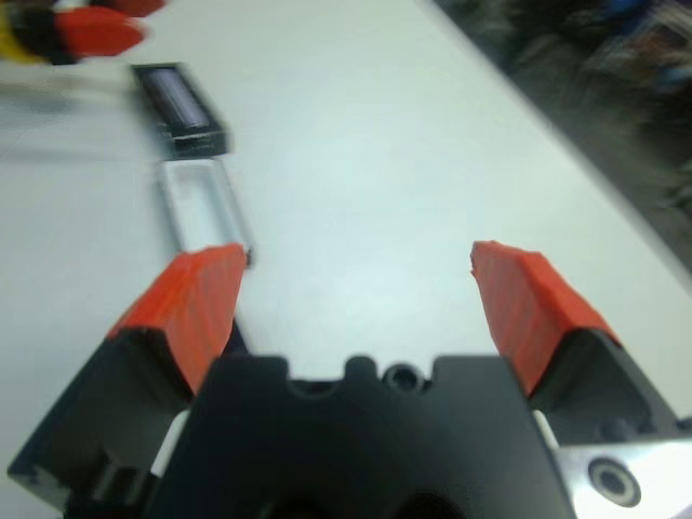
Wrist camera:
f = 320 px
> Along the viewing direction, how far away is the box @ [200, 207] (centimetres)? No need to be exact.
26
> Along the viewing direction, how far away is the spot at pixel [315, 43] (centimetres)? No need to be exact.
44
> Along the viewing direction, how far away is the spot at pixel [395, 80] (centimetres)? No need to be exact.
45
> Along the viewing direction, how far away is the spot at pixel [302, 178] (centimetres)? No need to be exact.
31
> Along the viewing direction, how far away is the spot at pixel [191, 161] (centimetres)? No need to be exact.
26
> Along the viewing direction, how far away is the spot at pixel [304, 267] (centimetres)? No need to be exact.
27
